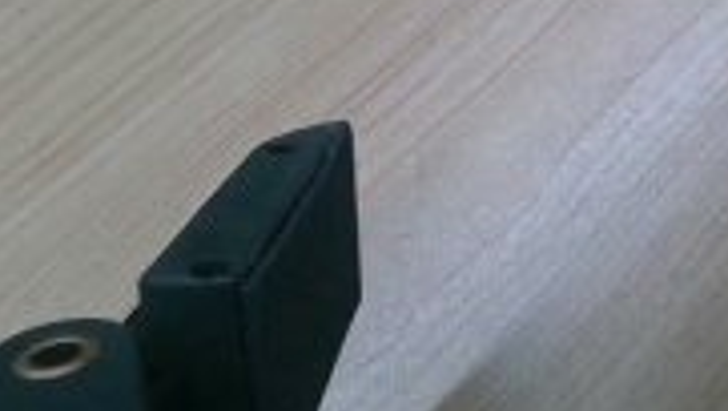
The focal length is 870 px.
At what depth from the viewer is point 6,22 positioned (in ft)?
0.599

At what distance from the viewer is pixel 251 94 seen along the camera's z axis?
157 millimetres

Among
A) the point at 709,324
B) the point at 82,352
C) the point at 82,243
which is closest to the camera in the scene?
the point at 82,352

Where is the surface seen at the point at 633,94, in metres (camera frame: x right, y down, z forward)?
(0.044, -0.018, 0.136)

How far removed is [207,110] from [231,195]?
0.076 meters

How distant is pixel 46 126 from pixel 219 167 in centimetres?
3.6

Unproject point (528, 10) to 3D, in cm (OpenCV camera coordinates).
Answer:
(2.9, -3.5, 15.0)

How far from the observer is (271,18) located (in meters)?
0.165

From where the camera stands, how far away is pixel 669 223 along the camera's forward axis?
0.407 ft

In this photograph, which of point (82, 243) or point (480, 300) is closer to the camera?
point (480, 300)

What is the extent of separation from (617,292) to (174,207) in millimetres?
73

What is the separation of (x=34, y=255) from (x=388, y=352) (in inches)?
2.47

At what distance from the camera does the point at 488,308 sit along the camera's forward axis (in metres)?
0.126

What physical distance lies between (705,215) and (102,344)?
0.285 feet

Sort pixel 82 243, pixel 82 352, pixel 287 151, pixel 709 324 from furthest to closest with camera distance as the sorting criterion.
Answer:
pixel 82 243
pixel 709 324
pixel 287 151
pixel 82 352

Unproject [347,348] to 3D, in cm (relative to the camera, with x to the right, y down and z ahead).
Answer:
(-0.2, 2.0, 12.9)

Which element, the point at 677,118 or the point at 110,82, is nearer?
the point at 677,118

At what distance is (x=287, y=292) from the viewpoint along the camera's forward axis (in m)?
0.080

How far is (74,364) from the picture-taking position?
0.233 ft

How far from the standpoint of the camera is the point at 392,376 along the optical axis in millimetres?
126

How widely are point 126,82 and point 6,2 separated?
3.9 centimetres

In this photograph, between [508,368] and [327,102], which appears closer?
[508,368]

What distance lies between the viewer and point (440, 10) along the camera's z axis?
15.5 centimetres
